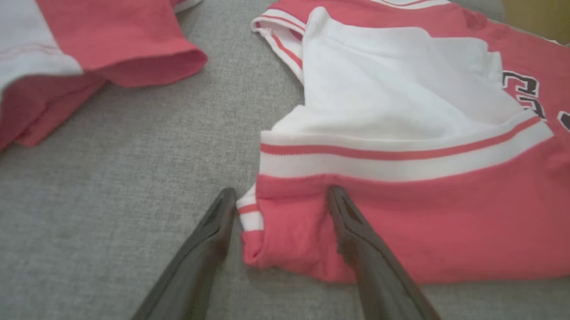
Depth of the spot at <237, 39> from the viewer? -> 5.8 inches
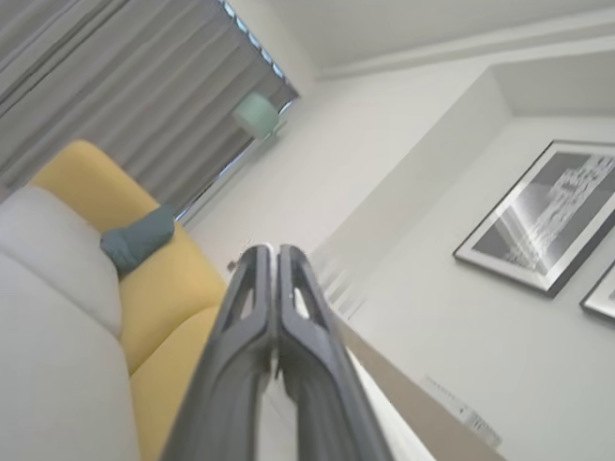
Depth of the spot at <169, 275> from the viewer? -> 73.1 inches
